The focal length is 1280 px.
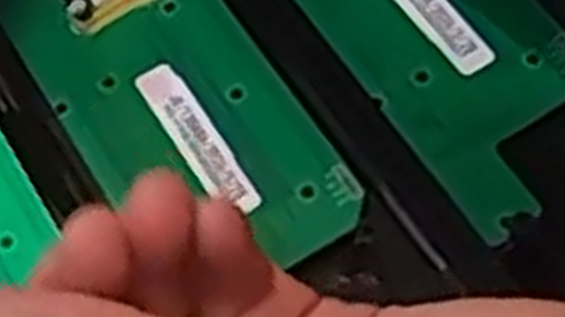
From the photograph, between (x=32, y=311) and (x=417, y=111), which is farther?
(x=417, y=111)

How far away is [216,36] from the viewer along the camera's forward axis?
1.107ft

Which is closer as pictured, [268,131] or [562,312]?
[562,312]

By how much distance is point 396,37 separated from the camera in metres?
0.335

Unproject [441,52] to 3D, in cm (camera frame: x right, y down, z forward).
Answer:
(4.1, -2.8, 33.2)

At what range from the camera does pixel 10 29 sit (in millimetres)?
345

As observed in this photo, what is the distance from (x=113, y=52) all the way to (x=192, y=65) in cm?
2.2

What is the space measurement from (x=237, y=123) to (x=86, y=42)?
1.93 inches

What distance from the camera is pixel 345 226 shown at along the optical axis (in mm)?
310

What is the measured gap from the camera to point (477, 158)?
31.7 centimetres

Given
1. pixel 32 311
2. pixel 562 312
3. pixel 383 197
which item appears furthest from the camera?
pixel 383 197

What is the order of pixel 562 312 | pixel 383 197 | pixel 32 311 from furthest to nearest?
pixel 383 197, pixel 562 312, pixel 32 311

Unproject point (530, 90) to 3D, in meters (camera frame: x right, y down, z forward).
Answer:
(0.062, -0.017, 0.324)

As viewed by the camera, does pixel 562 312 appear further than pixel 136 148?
No

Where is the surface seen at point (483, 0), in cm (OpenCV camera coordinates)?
(5.3, -4.2, 33.9)

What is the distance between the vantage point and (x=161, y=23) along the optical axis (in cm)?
34.1

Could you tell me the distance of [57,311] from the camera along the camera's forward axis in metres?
0.197

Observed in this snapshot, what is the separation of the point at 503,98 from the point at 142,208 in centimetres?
14.2

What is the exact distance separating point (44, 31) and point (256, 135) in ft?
0.221

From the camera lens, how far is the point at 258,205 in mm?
312

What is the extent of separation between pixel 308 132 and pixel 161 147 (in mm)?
37

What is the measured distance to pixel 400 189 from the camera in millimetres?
316

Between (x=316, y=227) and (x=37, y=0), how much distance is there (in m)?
0.103
